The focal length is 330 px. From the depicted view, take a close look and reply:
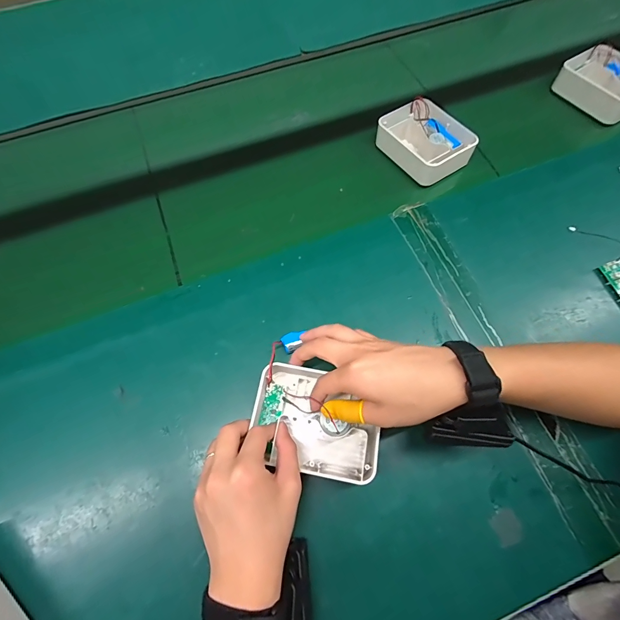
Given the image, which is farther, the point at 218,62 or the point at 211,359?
the point at 218,62

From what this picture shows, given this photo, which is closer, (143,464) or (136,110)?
(143,464)

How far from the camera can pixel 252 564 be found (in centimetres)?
25.1

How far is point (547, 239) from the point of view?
0.439m

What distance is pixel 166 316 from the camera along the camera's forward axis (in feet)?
1.369

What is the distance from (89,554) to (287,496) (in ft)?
0.720

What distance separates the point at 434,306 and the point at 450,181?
0.207m

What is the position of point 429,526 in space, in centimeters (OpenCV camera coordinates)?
(11.9, 21.6, 32.7)

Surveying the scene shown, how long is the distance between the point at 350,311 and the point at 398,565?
0.881 feet

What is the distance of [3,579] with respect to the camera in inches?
12.41

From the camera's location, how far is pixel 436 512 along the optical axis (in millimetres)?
328

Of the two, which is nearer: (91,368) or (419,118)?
(91,368)

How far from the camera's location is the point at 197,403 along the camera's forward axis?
0.377m

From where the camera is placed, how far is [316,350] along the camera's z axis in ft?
1.059

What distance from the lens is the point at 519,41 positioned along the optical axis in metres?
0.879

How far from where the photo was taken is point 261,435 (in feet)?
0.996

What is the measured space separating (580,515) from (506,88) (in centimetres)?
64.8

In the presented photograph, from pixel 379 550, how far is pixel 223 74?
2.538 ft

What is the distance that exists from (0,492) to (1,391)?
0.108 metres

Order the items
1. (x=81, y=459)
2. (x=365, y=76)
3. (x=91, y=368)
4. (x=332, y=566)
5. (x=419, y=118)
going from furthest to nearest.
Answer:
(x=365, y=76)
(x=419, y=118)
(x=91, y=368)
(x=81, y=459)
(x=332, y=566)

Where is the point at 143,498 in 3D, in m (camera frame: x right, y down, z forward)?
(-0.173, 0.196, 0.341)

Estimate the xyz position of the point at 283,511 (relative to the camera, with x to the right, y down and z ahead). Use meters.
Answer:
(-0.022, 0.168, 0.274)

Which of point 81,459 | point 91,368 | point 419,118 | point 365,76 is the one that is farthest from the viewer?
point 365,76
